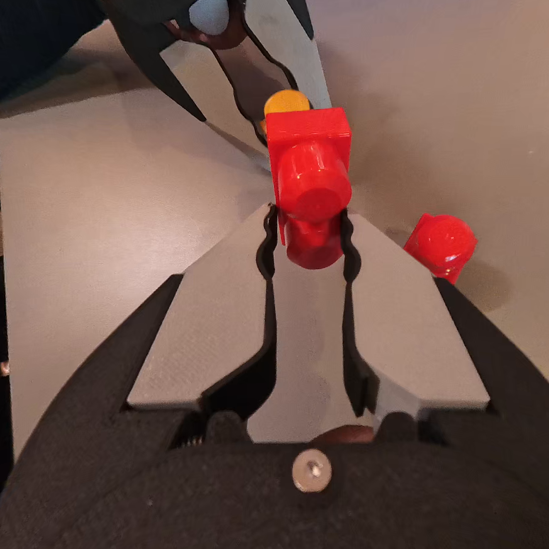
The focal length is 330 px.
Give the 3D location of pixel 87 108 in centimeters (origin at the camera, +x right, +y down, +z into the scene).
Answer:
(-15.7, -14.4, 29.2)

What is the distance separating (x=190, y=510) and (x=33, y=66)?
0.355m

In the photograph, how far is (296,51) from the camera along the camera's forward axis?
0.180 m

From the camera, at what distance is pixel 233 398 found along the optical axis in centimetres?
7.2

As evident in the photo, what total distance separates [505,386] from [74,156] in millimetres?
324

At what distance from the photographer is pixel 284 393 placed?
0.210m

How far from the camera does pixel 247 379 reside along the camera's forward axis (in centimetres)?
7.2

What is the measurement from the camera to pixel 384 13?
249 millimetres

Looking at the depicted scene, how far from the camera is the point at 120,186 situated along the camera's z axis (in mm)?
268

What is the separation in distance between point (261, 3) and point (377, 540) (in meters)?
0.215

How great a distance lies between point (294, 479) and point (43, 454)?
4.2 cm

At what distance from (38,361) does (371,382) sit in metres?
0.254

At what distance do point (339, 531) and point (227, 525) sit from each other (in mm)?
15

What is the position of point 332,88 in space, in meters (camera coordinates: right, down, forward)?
(0.047, -0.147, 0.245)

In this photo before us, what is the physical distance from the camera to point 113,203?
26.6 centimetres

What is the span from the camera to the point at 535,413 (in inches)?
2.33

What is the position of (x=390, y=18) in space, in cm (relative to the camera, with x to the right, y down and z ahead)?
(9.6, -21.2, 24.6)

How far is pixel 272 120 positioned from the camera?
0.124 meters
